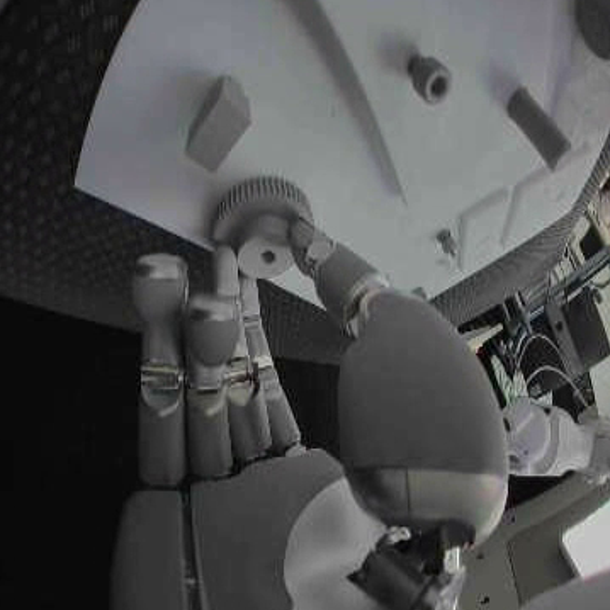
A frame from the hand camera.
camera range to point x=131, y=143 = 7.4 cm
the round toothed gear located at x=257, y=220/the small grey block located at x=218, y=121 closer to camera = the small grey block
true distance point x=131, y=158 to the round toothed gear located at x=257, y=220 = 6.7 cm
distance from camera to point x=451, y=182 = 12.4 cm
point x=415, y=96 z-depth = 7.7 cm
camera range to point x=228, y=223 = 11.2 cm
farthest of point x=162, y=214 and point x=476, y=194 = point x=476, y=194
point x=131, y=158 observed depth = 7.8 cm
